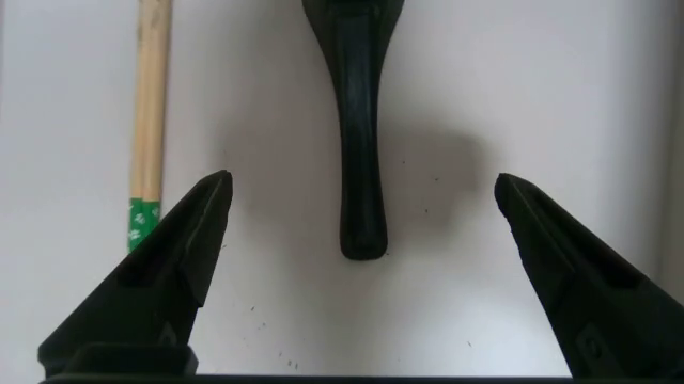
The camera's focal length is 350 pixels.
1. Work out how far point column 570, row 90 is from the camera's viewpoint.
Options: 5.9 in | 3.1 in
5.9 in
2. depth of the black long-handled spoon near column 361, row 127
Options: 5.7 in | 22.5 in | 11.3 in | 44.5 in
5.7 in
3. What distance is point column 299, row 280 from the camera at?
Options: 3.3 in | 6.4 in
6.4 in
